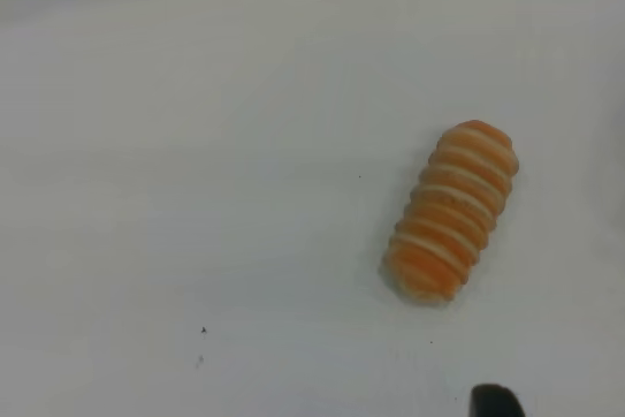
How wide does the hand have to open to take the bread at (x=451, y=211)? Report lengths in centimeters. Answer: 6.2 cm
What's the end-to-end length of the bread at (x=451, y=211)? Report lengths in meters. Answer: 0.146 m
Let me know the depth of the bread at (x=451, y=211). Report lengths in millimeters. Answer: 479 mm
